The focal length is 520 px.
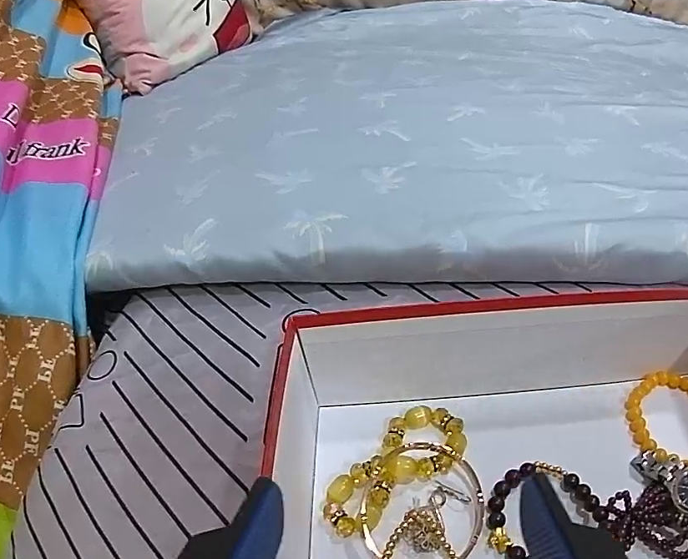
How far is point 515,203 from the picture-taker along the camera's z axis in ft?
1.127

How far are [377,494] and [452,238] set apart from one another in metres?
0.168

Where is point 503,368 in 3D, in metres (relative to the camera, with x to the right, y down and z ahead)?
(0.080, 0.044, 0.246)

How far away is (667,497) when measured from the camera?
0.181 meters

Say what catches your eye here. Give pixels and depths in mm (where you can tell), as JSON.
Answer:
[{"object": "light blue pillow", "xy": [523, 159], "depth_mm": 396}, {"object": "yellow bead bracelet", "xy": [677, 420]}]

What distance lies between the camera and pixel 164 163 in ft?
1.550

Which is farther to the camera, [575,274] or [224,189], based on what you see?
[224,189]

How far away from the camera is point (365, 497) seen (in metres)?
0.217

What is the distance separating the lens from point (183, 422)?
0.893 feet

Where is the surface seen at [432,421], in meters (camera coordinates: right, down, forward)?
(0.044, 0.071, 0.247)

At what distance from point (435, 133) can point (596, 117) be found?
0.589 ft

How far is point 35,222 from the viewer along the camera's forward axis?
1.234 ft

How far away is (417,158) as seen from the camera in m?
0.411

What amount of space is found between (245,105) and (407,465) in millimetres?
480

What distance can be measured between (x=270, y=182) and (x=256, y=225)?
63mm

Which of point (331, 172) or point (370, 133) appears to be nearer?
point (331, 172)

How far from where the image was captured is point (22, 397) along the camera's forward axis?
0.317m

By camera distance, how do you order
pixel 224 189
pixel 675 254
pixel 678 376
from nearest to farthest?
pixel 678 376 < pixel 675 254 < pixel 224 189
